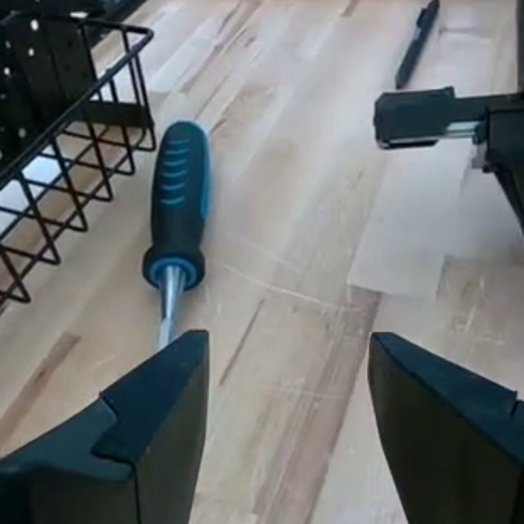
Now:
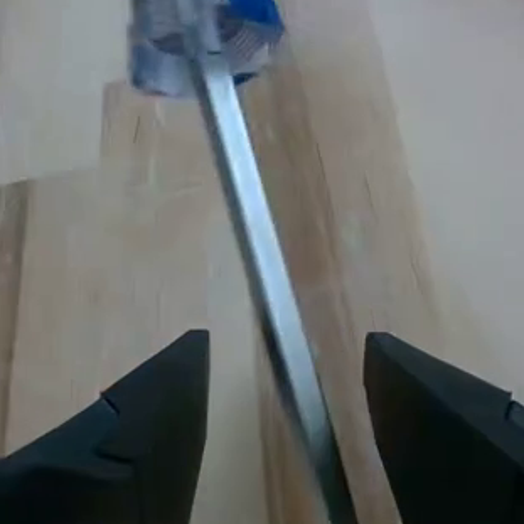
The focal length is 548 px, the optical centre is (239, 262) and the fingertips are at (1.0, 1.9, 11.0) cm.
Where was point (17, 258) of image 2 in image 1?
[366, 334]
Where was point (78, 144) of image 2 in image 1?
[420, 283]
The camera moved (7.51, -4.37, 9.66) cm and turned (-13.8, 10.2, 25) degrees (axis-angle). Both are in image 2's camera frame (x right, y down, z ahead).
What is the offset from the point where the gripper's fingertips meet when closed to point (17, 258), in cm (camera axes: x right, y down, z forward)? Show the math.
In image 1: (366, 334)
Lens distortion: small
Without the rotation = (366, 334) rotated by (13.8, -10.2, -25) degrees = (259, 166)
Disparity in x = 259 - 17 = 242 px
Pixels from centre = 259 - 239 = 20 px
Depth = (focal length × move right - pixels from centre × move ahead) / disparity = (548 × 7.51 - 20 × 9.66) / 242 = (4115.48 - 193.2) / 242 = 3922.28 / 242 = 16.2 cm
Right of the camera = (x - centre x) × depth / focal length = (17 - 239) × 16.2 / 548 = -6.6 cm
Down from the camera = (y - centre y) × depth / focal length = (258 - 262) × 16.2 / 548 = -0.1 cm
Offset = (right, down, depth) - fingertips = (-6.6, -0.1, 16.2) - (1.0, 1.9, 11.0) = (-7.6, -2.0, 5.2) cm
Is that point where the fingertips would close? no
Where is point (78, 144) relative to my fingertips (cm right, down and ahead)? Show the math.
In image 1: (420, 283)
Lens distortion: small
Without the rotation = (420, 283) rotated by (13.8, -10.2, -25) degrees = (287, 97)
Disparity in x = 287 - 78 = 209 px
Pixels from centre = 287 - 239 = 48 px
Depth = (focal length × move right - pixels from centre × move ahead) / disparity = (548 × 7.51 - 48 × 9.66) / 209 = (4115.48 - 463.68) / 209 = 3651.8 / 209 = 17.5 cm
Right of the camera = (x - centre x) × depth / focal length = (78 - 239) × 17.5 / 548 = -5.1 cm
Down from the camera = (y - centre y) × depth / focal length = (144 - 262) × 17.5 / 548 = -3.8 cm
Offset = (right, down, depth) - fingertips = (-5.1, -3.8, 17.5) - (1.0, 1.9, 11.0) = (-6.1, -5.7, 6.5) cm
Is that point where the fingertips would close? no
